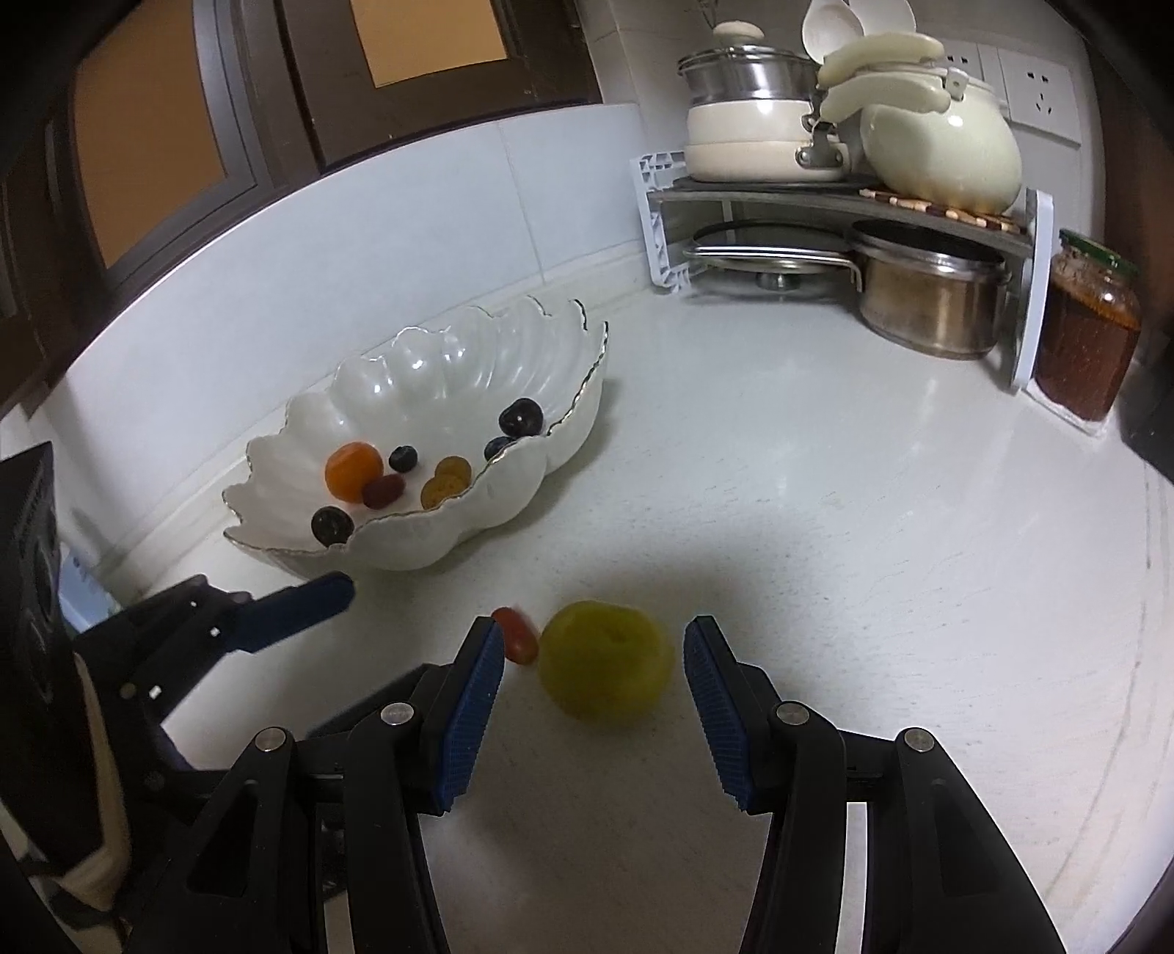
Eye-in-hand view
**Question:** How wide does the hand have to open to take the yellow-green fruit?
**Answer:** around 45 mm

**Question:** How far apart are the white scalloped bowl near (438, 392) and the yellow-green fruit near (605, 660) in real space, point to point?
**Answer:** around 308 mm

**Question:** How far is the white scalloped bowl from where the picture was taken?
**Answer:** around 370 mm

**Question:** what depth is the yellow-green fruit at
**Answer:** around 139 mm

